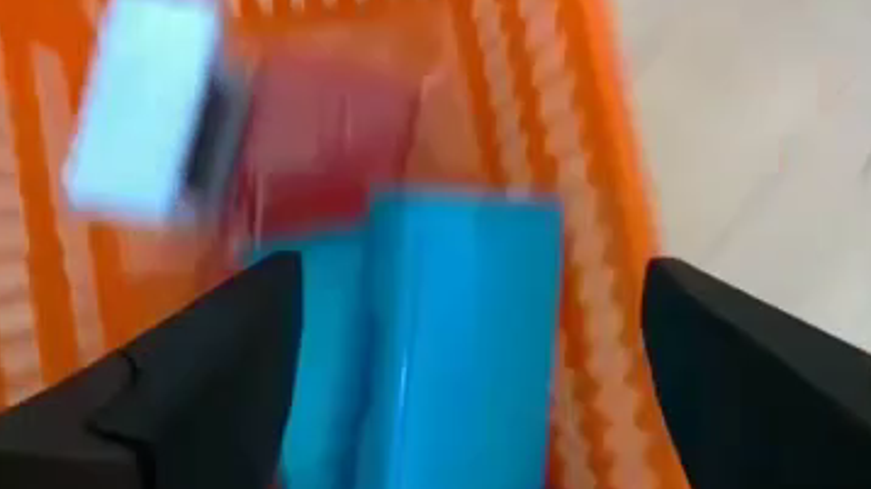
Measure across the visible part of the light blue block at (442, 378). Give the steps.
Physical size ≈ 3.3 cm
Edges: (372, 375), (549, 385)
Size in pixels = √((549 − 372)² + (385 − 375)²) = 177 px
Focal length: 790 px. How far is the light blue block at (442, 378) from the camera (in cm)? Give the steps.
Distance from the camera = focal length × physical size ÷ size in pixels = 790 × 3.3 ÷ 177 = 14.7 cm
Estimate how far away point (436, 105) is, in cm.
18.1
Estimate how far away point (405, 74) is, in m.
0.180
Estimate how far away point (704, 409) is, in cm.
8.7
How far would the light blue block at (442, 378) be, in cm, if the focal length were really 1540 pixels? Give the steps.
Distance from the camera = focal length × physical size ÷ size in pixels = 1540 × 3.3 ÷ 177 = 28.7 cm
